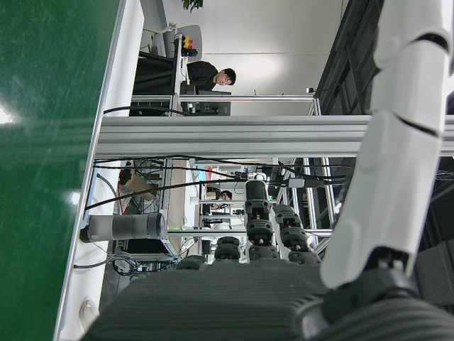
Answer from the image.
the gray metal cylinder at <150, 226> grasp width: 67 millimetres
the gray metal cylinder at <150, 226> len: 210 millimetres
